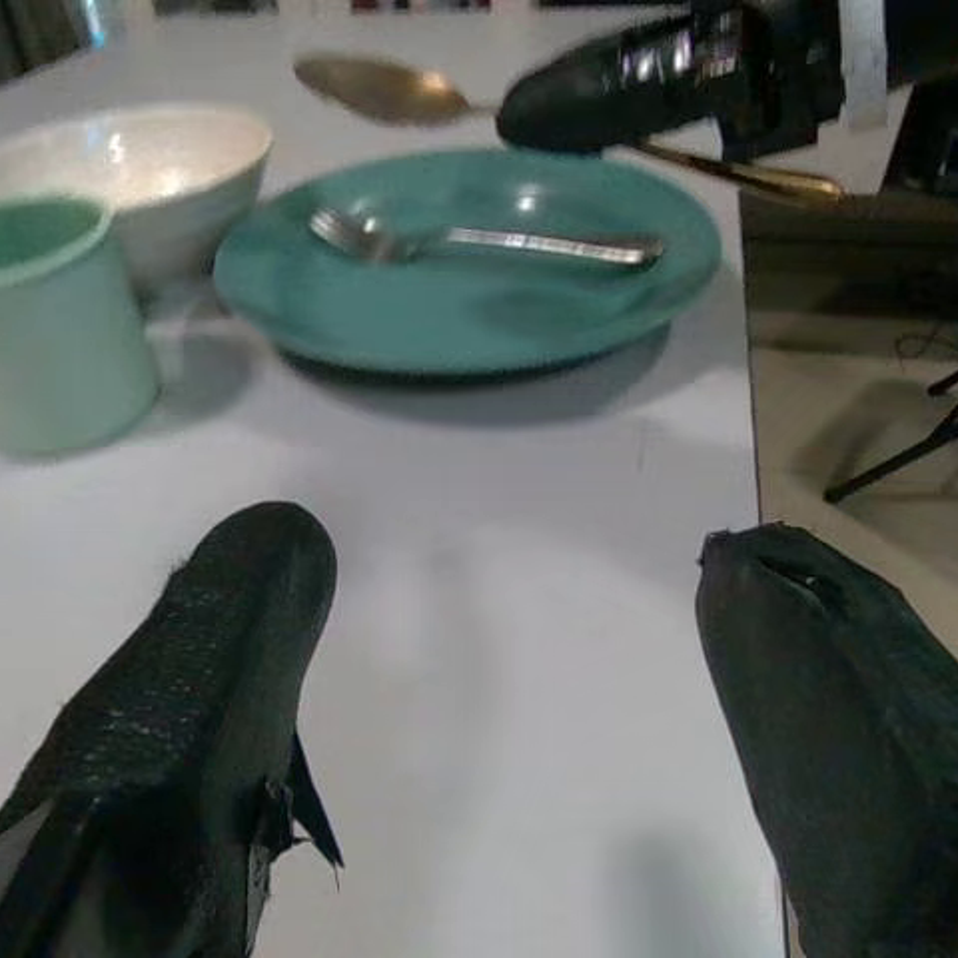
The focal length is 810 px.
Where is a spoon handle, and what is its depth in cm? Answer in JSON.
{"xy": [739, 174], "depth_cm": 27.0}
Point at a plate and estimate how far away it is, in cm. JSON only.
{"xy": [454, 310], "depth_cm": 37.4}
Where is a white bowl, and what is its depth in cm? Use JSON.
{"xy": [174, 168], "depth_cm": 45.9}
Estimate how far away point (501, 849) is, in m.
0.193
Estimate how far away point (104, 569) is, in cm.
27.4
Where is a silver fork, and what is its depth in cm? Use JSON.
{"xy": [362, 238], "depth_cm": 41.4}
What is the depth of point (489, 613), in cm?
24.7
